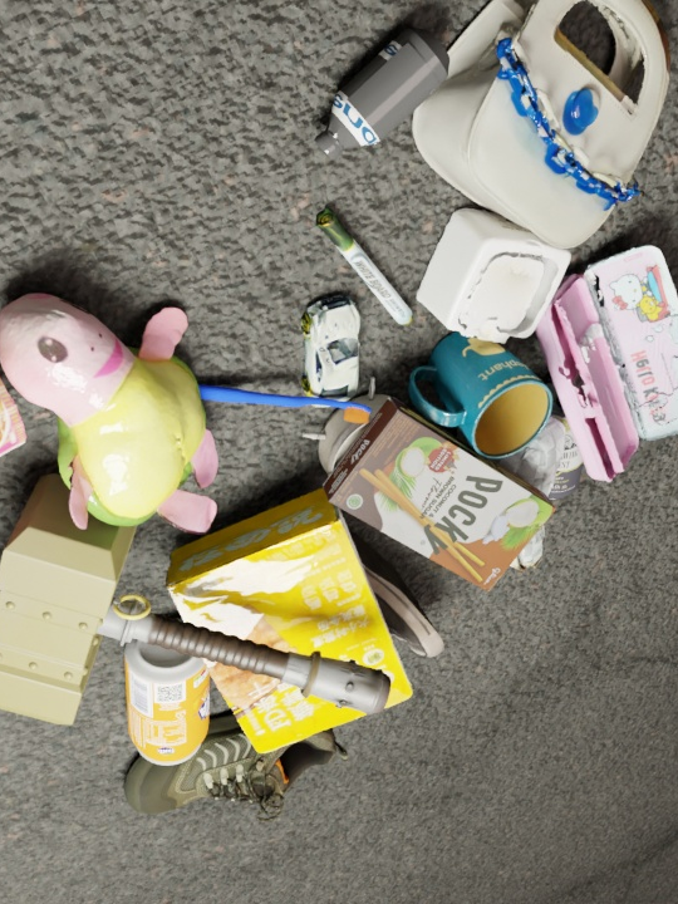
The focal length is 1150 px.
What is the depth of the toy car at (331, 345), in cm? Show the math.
Opposite edges: (331, 292), (330, 397)
Actual size ≈ 8.9 cm
Size in pixels = sqrt((331 - 330)^2 + (397 - 292)^2) = 105 px
Distance = focal length * actual size / size in pixels = 1150 * 8.9 / 105 = 97.5 cm
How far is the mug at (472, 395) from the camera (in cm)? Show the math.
Opposite edges: (431, 352), (538, 433)
Actual size ≈ 12.0 cm
Size in pixels = sqrt((538 - 431)^2 + (433 - 352)^2) = 134 px
Distance = focal length * actual size / size in pixels = 1150 * 12.0 / 134 = 103.0 cm
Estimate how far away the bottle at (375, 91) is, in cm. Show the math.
Opposite edges: (436, 40), (324, 153)
Actual size ≈ 11.4 cm
Size in pixels = sqrt((436 - 324)^2 + (153 - 40)^2) = 159 px
Distance = focal length * actual size / size in pixels = 1150 * 11.4 / 159 = 82.5 cm
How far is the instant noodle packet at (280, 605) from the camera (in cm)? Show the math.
Opposite edges: (244, 520), (330, 728)
Actual size ≈ 20.7 cm
Size in pixels = sqrt((330 - 244)^2 + (728 - 520)^2) = 225 px
Distance = focal length * actual size / size in pixels = 1150 * 20.7 / 225 = 105.8 cm
